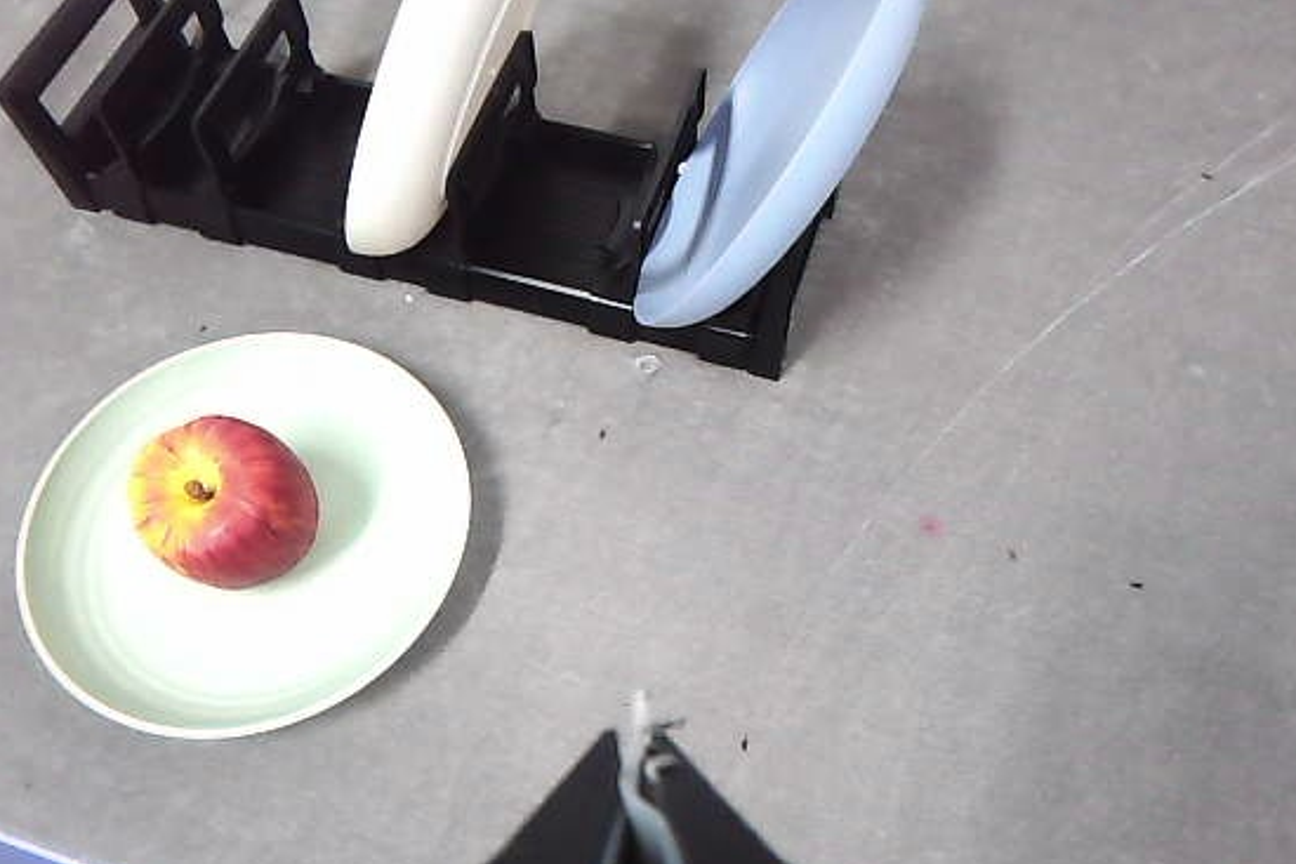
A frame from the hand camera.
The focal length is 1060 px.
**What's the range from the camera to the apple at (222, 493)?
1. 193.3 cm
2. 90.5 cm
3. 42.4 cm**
3. 42.4 cm

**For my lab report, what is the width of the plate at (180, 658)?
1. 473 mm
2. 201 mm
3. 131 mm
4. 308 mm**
2. 201 mm

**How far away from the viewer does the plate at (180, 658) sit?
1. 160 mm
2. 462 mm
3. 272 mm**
2. 462 mm

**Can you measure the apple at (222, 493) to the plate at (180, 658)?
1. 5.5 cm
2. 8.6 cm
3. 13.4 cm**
2. 8.6 cm

